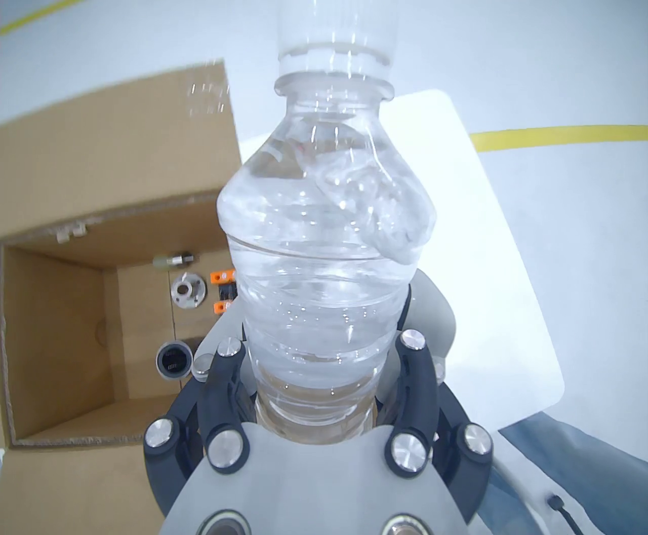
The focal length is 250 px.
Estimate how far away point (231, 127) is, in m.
0.24
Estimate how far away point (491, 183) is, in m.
0.44
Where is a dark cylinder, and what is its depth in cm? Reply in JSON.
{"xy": [173, 361], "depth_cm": 35.3}
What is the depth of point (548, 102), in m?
0.46
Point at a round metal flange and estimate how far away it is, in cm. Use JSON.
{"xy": [188, 292], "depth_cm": 39.6}
